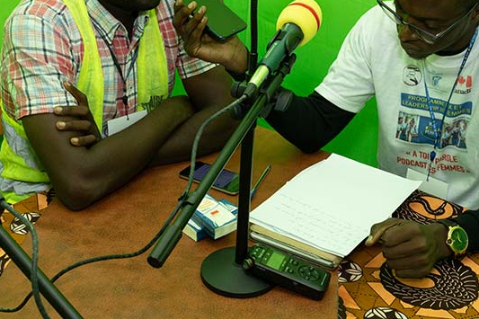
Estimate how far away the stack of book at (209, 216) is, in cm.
154.2
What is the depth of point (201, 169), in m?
1.758
